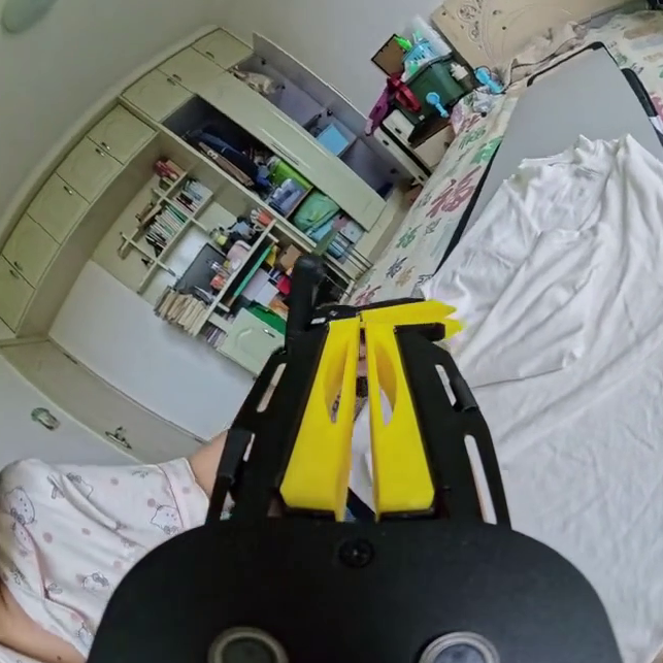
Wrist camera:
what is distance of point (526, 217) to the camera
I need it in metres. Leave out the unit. 0.53
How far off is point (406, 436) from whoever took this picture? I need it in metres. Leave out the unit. 0.07
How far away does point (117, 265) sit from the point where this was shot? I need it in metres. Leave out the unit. 2.93
